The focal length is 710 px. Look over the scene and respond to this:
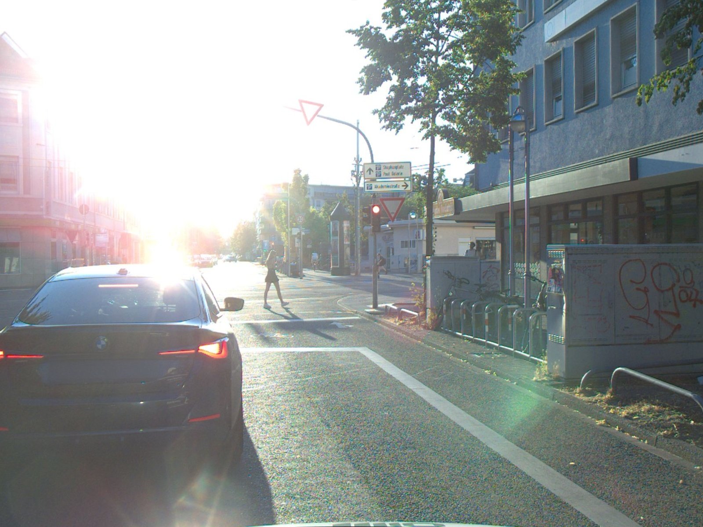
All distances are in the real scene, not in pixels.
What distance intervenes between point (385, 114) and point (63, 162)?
35.2 m

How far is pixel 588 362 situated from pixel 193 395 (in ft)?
19.2

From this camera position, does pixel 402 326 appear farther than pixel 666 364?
Yes

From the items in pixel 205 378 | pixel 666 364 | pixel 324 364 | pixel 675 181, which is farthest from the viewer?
pixel 675 181

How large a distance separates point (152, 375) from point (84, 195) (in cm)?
5090

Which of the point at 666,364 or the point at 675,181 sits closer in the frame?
the point at 666,364

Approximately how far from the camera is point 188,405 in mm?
4542

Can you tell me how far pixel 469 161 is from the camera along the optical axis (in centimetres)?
1804

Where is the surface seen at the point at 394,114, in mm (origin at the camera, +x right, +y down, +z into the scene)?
(975, -3216, 16054)

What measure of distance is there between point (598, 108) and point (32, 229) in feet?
109

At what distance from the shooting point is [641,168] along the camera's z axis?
43.0 ft

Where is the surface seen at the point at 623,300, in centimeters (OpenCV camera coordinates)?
(344, 44, 896)

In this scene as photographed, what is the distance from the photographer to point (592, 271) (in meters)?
8.85

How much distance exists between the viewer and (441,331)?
14412 millimetres

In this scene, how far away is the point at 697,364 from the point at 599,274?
179cm

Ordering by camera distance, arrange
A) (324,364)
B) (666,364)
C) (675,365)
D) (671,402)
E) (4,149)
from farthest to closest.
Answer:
(4,149) > (324,364) > (675,365) > (666,364) > (671,402)

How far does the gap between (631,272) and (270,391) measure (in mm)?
4717

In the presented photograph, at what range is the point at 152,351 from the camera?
4579 millimetres

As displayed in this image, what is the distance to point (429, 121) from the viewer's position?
15.8m

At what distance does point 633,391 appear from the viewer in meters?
7.85

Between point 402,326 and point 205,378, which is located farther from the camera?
point 402,326

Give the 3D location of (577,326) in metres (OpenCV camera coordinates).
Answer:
(2.81, 0.75, 8.84)

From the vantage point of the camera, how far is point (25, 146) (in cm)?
4007
